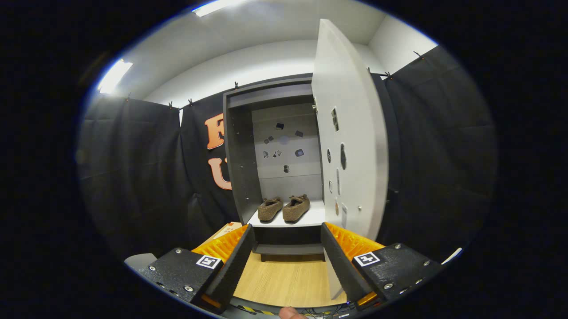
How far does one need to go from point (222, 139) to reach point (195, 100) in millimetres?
660

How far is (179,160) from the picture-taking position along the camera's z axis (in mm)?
990

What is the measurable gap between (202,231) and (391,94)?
1.958 m

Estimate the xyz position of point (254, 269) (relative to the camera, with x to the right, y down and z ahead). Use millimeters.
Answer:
(-164, 585, 517)

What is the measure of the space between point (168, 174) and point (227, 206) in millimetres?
581

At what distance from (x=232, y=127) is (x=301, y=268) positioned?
2.555 ft

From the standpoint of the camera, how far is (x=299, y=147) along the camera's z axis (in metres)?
0.777

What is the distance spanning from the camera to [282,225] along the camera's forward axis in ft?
1.709

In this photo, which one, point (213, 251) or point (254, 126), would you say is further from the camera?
point (254, 126)

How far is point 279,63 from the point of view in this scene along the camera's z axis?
0.995m

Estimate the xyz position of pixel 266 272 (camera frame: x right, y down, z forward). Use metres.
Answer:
(-0.104, 0.581, 0.496)

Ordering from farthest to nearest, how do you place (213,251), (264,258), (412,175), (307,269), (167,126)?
(167,126) → (412,175) → (264,258) → (307,269) → (213,251)

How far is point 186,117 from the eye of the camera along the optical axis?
1036 mm

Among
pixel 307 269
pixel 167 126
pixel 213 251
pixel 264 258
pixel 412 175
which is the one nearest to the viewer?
pixel 213 251

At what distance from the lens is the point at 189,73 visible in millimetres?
1097

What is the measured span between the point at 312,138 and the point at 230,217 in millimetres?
910

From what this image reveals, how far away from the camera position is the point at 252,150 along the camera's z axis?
2.425ft

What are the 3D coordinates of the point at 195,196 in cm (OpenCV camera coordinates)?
(-76.3, 29.6, 100.8)

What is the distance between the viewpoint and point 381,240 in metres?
0.866

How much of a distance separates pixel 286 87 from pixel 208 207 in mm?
1118

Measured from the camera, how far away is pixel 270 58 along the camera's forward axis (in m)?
1.004

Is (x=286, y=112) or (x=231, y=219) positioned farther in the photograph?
(x=231, y=219)

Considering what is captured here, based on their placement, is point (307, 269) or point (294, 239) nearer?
point (307, 269)
